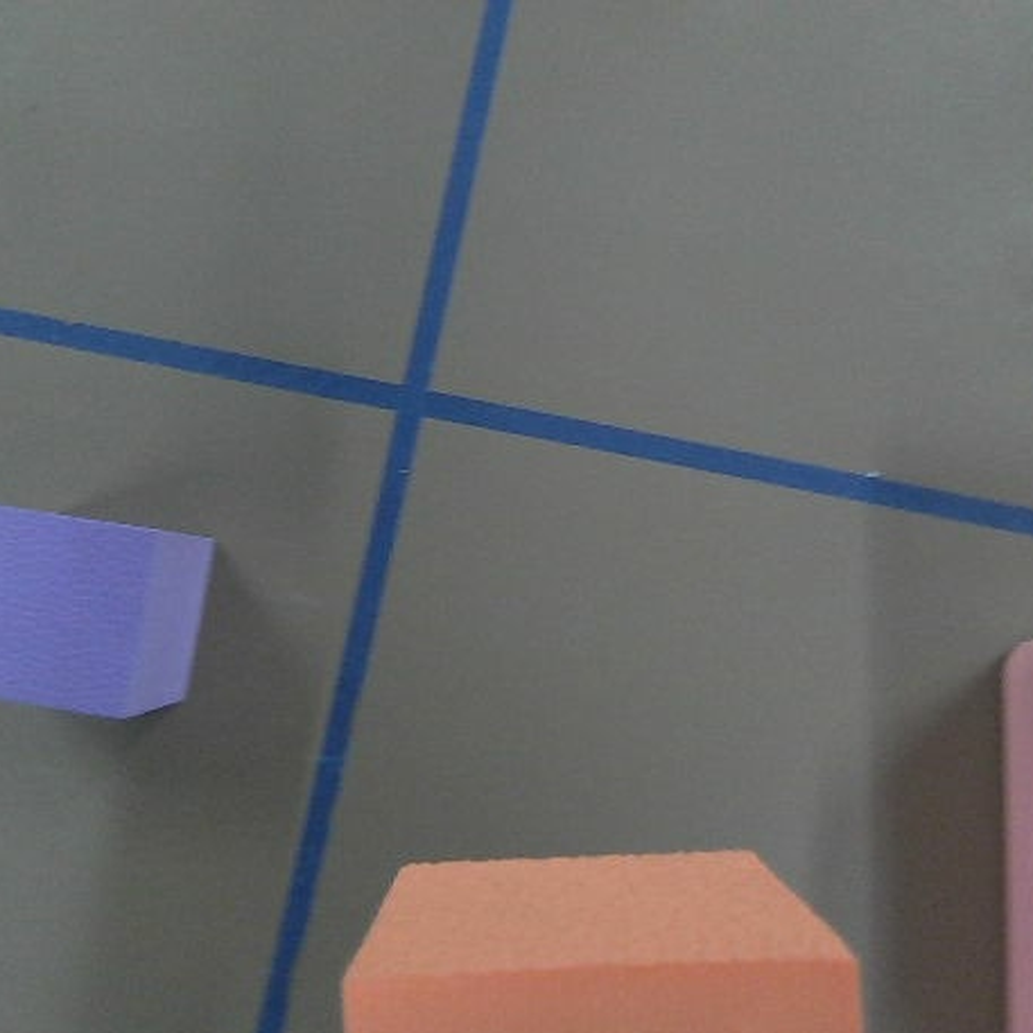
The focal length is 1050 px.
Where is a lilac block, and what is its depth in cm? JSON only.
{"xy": [75, 615], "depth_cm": 33.1}
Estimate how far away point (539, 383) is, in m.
0.40
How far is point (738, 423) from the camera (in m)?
0.40
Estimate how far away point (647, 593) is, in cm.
39.7
